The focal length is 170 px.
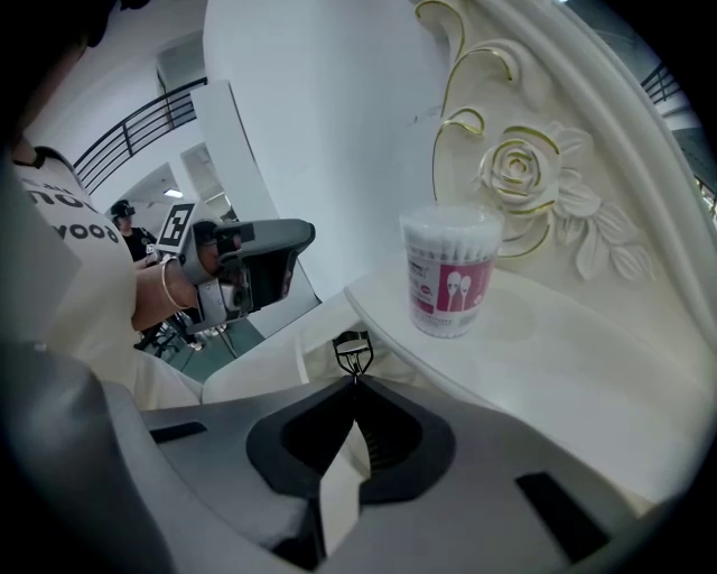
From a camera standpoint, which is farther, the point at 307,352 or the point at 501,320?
the point at 307,352

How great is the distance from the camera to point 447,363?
0.097 m

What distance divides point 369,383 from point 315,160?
1.595 ft

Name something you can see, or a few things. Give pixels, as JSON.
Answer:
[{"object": "eyelash curler", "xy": [353, 358]}]

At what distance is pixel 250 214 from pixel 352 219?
973 millimetres

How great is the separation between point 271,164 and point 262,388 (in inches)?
35.05

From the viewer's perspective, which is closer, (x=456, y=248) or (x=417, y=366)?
(x=456, y=248)

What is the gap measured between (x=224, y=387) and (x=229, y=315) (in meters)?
0.179

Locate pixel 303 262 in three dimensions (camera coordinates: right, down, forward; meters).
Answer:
(-0.416, -0.203, 1.198)

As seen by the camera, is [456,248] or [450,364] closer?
[456,248]

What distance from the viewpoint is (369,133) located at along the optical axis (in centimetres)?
21.0

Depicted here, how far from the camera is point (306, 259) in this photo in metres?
1.044

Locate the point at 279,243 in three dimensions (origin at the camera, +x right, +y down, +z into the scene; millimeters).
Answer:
(-86, -50, 168)

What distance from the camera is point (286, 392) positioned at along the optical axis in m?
0.075

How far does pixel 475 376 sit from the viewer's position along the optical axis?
8.5 cm

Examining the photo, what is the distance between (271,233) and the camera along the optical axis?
163mm

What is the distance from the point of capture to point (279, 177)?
645 mm

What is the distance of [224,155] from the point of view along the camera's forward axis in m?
0.699
